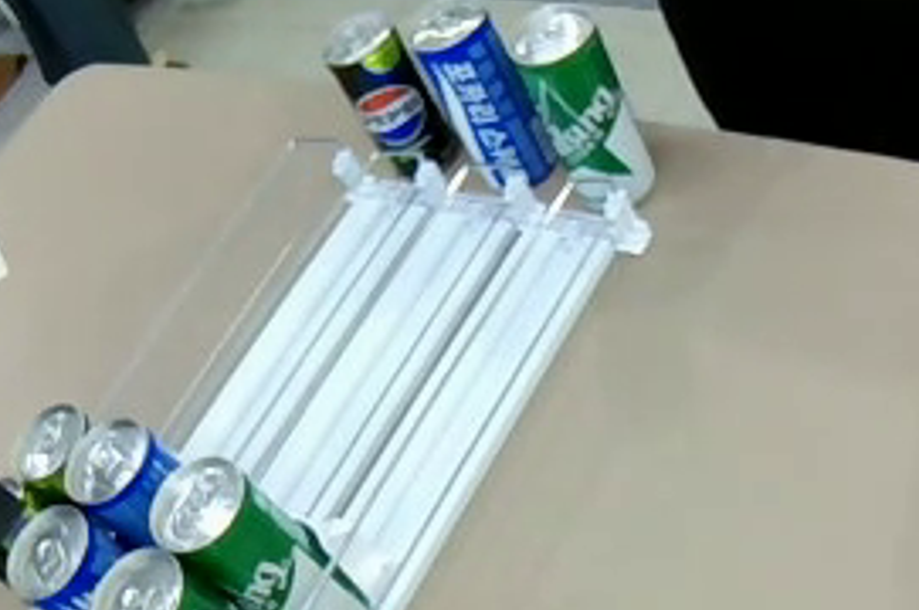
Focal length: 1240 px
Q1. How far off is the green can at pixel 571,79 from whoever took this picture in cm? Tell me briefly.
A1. Looks like 67.7 centimeters.

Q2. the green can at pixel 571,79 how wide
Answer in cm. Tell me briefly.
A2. Somewhere near 5.2 centimeters.

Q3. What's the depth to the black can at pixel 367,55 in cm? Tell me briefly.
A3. The black can at pixel 367,55 sits about 76.2 centimeters away.

